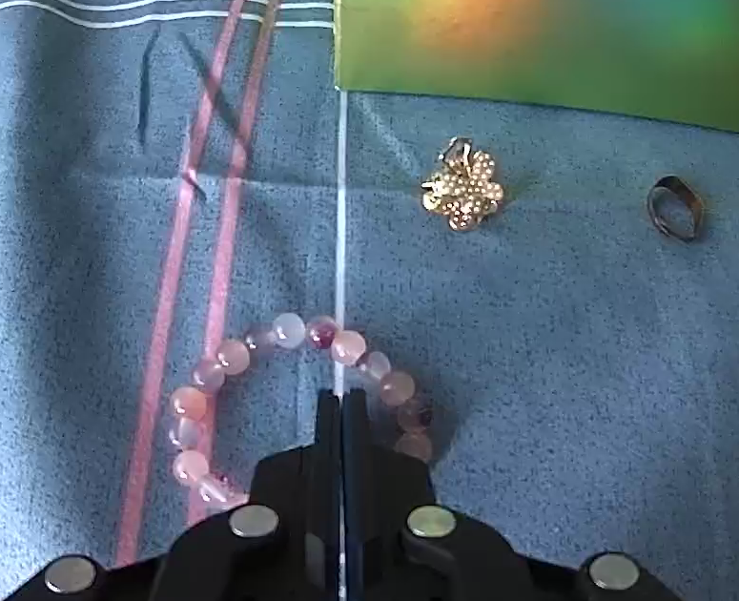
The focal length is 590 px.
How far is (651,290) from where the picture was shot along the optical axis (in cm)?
15.3

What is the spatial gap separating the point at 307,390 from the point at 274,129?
8.7 cm

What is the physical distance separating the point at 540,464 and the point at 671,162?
0.387ft

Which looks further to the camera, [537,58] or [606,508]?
[537,58]

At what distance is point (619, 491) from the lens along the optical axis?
0.126 meters

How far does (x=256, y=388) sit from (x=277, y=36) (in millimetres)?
136

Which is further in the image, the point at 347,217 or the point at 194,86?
the point at 194,86

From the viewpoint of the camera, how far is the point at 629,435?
0.435 feet

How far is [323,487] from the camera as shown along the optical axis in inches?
3.54

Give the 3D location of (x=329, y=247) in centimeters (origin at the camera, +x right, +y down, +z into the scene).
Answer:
(-1.1, -1.4, 15.6)

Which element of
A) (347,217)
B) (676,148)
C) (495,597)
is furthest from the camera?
(676,148)

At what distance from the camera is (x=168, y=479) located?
0.122 m

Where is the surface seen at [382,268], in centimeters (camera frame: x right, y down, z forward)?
(0.3, -0.8, 15.3)

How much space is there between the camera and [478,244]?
15.9cm

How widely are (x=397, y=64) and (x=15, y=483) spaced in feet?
0.530

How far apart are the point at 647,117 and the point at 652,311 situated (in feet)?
0.261

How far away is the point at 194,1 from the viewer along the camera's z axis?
0.212 m

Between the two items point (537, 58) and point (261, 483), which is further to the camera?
point (537, 58)

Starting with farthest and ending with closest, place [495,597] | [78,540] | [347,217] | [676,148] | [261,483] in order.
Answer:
[676,148], [347,217], [78,540], [261,483], [495,597]

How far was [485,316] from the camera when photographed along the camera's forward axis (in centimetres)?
14.8

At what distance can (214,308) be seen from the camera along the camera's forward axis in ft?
0.476

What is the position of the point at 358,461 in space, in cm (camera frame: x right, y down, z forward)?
(-0.2, 2.7, 9.7)

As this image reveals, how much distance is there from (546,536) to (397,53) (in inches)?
5.60
